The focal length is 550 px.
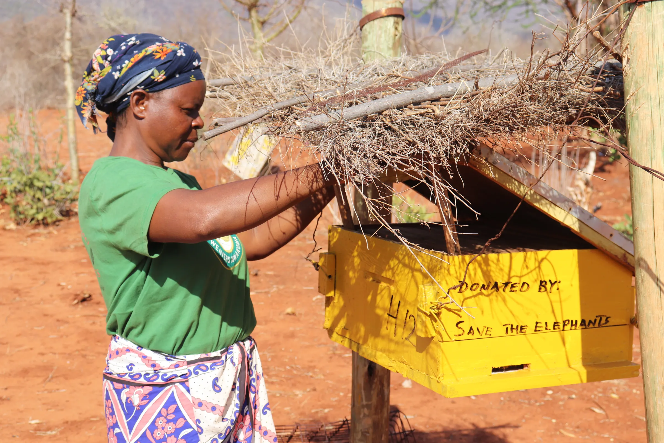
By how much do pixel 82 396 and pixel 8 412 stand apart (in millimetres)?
487

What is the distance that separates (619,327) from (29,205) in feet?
27.5

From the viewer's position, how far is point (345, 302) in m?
2.23

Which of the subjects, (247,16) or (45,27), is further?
(45,27)

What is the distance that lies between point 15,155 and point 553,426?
8.18 meters

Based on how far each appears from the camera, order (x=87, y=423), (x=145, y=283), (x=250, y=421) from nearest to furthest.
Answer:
(x=145, y=283), (x=250, y=421), (x=87, y=423)

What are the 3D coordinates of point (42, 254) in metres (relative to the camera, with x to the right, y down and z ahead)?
(-3.81, 0.43, 7.25)

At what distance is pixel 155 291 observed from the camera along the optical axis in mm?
1660

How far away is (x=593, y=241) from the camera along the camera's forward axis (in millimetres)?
1856

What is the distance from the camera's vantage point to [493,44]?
1908 cm

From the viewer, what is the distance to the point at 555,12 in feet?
28.8

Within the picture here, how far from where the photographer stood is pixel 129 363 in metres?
1.70

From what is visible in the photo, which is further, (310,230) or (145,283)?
(310,230)

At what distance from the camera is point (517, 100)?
1457 mm

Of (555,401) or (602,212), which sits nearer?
(555,401)

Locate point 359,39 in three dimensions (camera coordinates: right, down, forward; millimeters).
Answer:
(169, -1129, 3424)

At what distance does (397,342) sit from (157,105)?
1106 millimetres

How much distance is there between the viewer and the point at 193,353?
1.75 m

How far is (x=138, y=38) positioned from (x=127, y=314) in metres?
0.86

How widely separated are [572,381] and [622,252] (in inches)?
18.7

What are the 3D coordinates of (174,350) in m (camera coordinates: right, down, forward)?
(-0.49, 0.40, 1.72)

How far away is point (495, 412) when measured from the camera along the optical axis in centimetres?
411

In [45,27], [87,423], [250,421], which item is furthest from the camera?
[45,27]
